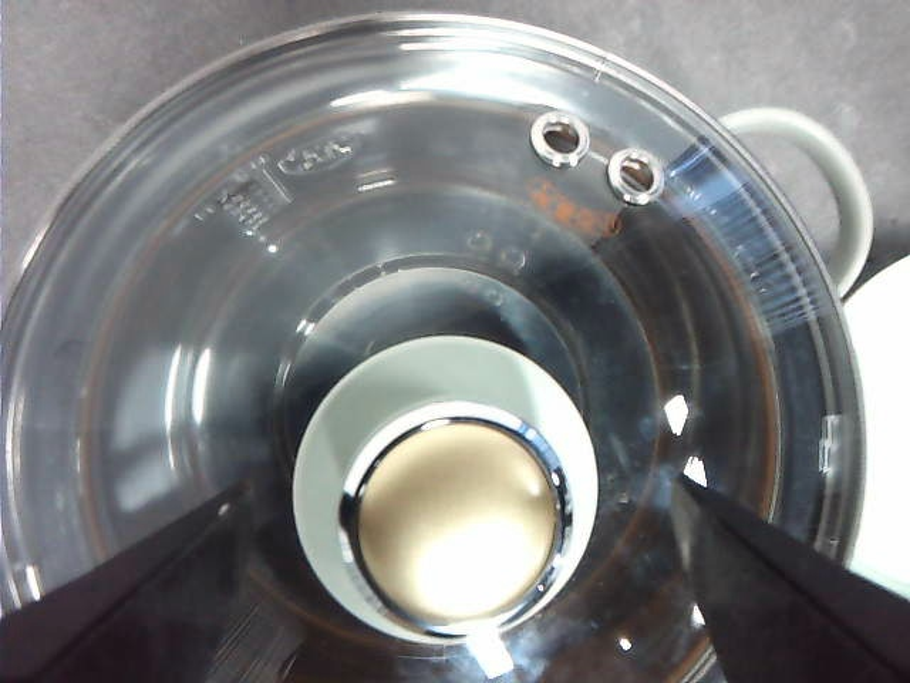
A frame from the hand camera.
The TCP must translate sideways to align with the knob located at (457, 520), by 0.3cm left.
The gripper's vertical error to the knob located at (457, 520), expressed in its own frame, is 0.4cm down.
